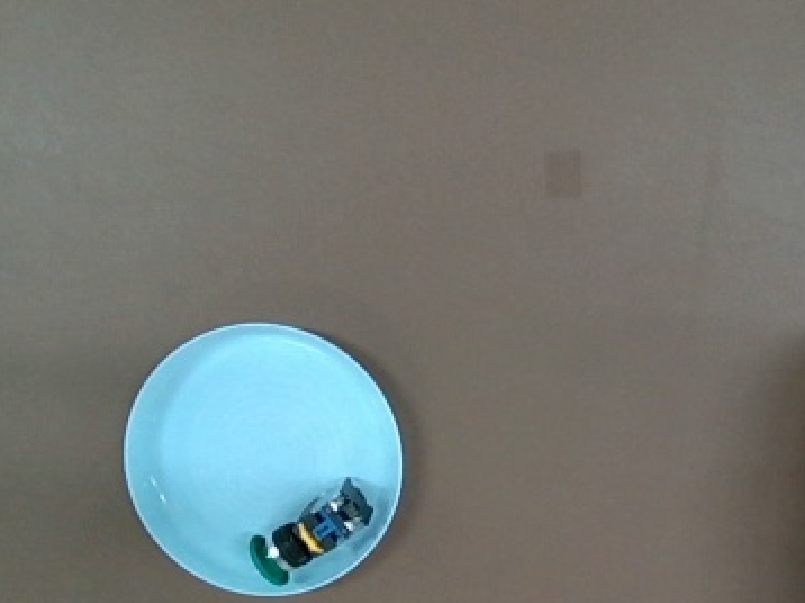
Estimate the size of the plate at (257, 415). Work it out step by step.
Real span: about 18.3 cm
Opposite edges: (124, 460), (401, 460)
Apparent span = 401 - 124 = 277 px
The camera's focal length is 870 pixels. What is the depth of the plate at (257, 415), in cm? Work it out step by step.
Distance from the camera = focal length * real span / apparent span = 870 * 18.3 / 277 = 57.5 cm
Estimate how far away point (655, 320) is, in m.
0.576
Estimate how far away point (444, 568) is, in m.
0.602
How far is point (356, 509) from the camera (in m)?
0.572
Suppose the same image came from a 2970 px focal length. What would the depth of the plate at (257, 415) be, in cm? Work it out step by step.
Distance from the camera = focal length * real span / apparent span = 2970 * 18.3 / 277 = 196.2 cm
